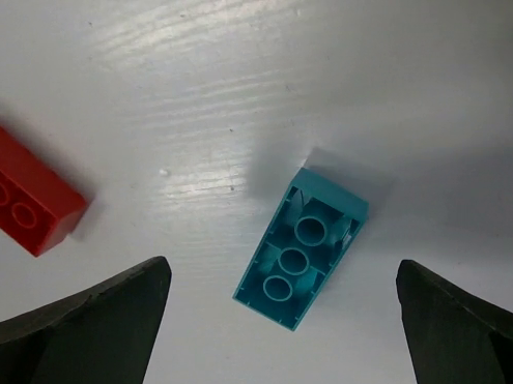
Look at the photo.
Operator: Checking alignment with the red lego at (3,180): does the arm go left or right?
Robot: Left, I think.
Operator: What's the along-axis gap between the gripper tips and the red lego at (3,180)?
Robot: Approx. 2 inches.
